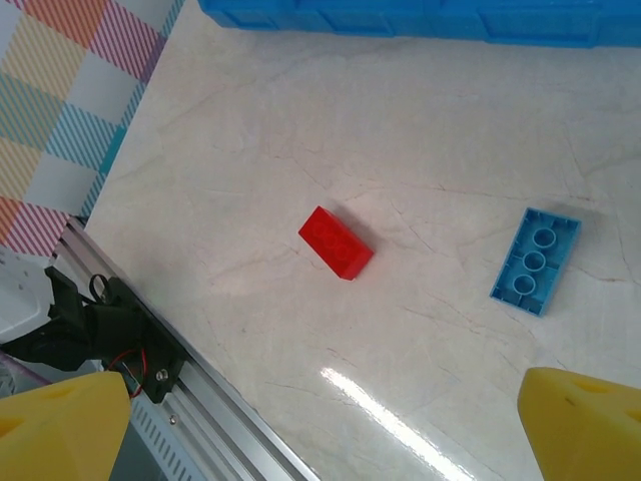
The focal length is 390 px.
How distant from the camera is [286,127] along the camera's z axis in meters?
0.427

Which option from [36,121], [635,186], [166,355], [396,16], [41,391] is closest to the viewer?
[41,391]

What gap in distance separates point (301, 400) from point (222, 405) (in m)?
0.099

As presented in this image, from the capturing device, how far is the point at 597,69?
268 millimetres

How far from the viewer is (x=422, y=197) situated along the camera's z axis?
322 millimetres

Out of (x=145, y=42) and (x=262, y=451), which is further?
(x=145, y=42)

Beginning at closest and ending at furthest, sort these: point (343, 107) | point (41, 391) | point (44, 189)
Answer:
point (41, 391) → point (343, 107) → point (44, 189)

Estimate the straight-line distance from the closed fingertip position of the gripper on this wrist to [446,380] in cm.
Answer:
21.9

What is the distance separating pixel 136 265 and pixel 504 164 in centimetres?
46.4

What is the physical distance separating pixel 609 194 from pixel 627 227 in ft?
0.077

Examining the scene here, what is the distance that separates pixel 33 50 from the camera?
559 millimetres

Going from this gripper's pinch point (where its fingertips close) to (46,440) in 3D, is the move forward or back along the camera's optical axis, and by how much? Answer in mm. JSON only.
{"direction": "back", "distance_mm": 26}

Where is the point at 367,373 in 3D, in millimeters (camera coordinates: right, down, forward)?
(41, 106, 316)

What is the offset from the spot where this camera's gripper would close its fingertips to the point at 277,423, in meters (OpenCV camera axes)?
(-0.036, 0.129, 0.261)

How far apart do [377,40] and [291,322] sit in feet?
0.933

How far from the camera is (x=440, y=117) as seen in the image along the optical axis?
32.7 centimetres

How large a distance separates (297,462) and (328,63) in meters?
0.386

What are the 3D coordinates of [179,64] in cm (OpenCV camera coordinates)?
(-20.3, -26.5, 58.4)

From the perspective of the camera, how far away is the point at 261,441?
360mm

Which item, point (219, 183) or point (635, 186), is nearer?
point (635, 186)

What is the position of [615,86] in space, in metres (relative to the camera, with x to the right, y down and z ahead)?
(0.200, -0.103, 0.260)

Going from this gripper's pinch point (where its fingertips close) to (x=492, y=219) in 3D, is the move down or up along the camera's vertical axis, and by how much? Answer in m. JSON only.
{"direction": "up", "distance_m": 0.051}

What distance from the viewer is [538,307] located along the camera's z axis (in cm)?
24.1

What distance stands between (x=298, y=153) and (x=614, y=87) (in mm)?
263

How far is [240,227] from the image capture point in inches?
17.08

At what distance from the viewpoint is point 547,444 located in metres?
0.083

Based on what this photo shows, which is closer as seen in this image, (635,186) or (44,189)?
(635,186)
